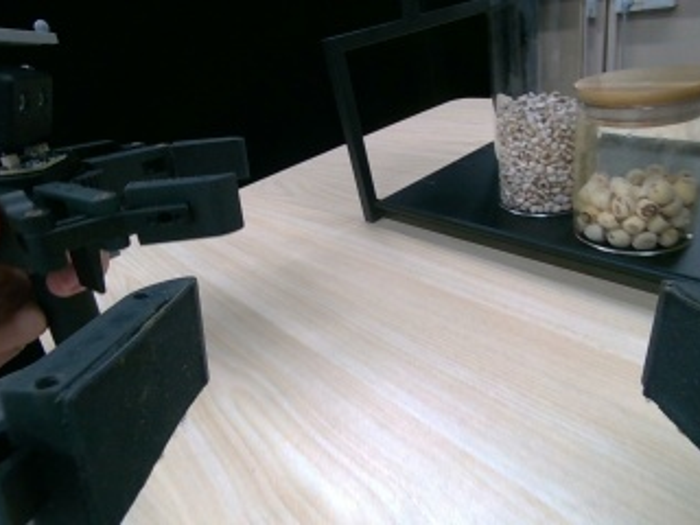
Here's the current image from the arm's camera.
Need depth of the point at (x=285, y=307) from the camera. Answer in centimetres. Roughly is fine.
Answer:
approx. 32cm
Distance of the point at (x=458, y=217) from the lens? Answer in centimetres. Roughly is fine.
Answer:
approx. 35cm
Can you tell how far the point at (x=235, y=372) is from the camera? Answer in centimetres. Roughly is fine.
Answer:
approx. 27cm
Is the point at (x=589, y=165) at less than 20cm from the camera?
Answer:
no
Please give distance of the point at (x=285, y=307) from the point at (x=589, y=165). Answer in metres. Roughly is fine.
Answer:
approx. 0.20m
